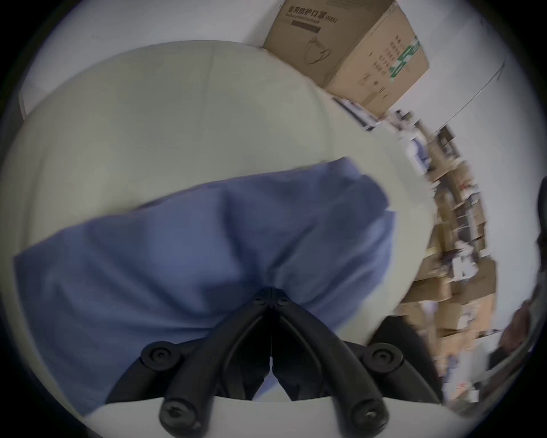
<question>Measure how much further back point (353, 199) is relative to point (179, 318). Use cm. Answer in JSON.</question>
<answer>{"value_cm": 7.8}</answer>
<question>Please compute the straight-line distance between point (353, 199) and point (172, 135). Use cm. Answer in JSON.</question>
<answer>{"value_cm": 22.0}</answer>
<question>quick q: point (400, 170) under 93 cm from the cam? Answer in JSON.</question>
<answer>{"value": true}</answer>
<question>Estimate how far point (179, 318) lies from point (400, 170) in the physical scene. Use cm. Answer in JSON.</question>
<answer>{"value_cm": 57.4}</answer>
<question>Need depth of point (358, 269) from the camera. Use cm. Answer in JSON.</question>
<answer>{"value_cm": 15.3}</answer>
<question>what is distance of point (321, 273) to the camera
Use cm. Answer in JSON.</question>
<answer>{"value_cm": 14.1}</answer>
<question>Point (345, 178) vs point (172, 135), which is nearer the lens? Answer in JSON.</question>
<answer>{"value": "point (172, 135)"}</answer>
